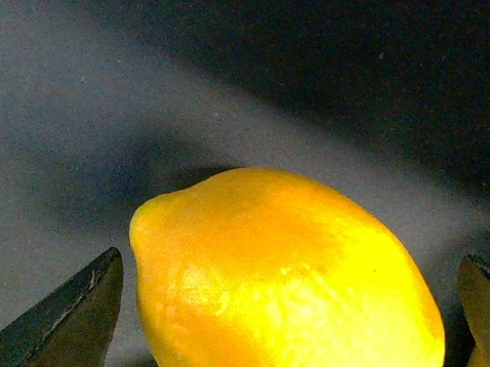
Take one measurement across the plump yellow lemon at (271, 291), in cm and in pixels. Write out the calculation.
Real size ≈ 6.4 cm
Opposite edges: (137, 291), (430, 291)
Size in the image = 430 - 137 = 293 px
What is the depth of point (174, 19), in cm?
12.2
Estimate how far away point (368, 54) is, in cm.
13.4
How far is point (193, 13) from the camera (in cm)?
12.3
